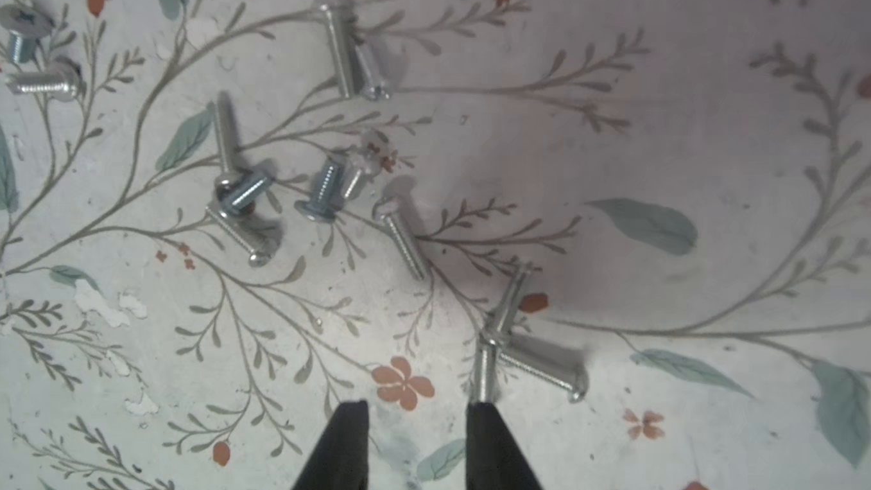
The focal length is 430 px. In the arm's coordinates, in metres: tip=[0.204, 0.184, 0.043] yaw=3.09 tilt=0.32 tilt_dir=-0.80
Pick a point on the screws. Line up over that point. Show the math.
Screws: at (344, 52)
Where the gripper would land: (445, 335)
Error right in the image ≈ -0.026 m
Error up in the image ≈ 0.076 m
Image right, in the arm's axes = (cos(yaw), sin(yaw)) = (cos(3.09), sin(3.09)) = (-0.999, 0.052)
Image up, in the arm's axes = (-sin(yaw), cos(yaw)) = (-0.052, -0.999)
Move = error right × image right + error up × image up = -0.026 × (-0.999, 0.052) + 0.076 × (-0.052, -0.999) = (0.022, -0.077) m
Goal = tip + move = (0.204, 0.184) + (0.022, -0.077) = (0.226, 0.107) m
Distance to move = √(0.022² + (-0.077)²) = 0.080 m
Already lined up (within 0.02 m)? 0.080 ≥ 0.02, so no
